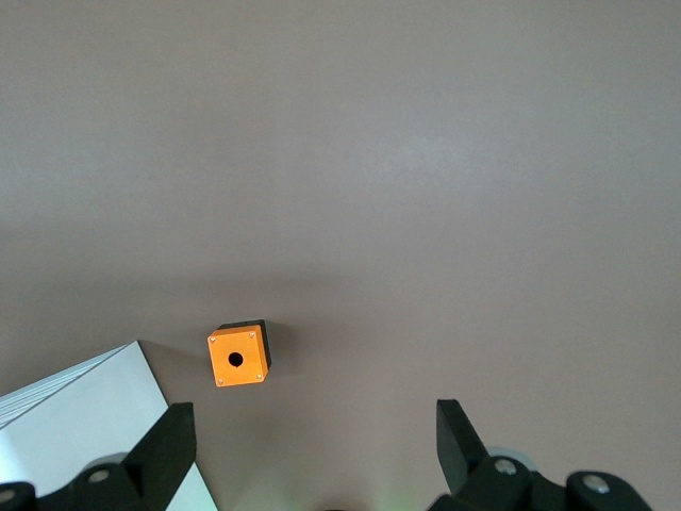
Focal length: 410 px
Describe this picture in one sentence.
Two black gripper fingers reach in from the bottom of the view toward a plain grey-beige surface, with a small orange and black box-shaped object near the middle and a white, layered-looking object in the lower left corner.
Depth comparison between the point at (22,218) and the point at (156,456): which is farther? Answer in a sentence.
Of the two, the point at (22,218) and the point at (156,456), the farther is the point at (22,218).
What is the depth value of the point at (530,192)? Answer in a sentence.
From where the picture was taken, the point at (530,192) is about 0.612 meters away.
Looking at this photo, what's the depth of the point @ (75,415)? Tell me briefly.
The point @ (75,415) sits 0.469 meters from the camera.
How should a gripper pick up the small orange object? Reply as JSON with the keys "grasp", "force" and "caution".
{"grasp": "close the fingers on two opposite sides of the body", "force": "gentle but firm", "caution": "avoid pressing on the dark round spot on its orange face, and keep clear of the white object nearby"}
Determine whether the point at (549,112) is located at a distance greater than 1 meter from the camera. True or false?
False
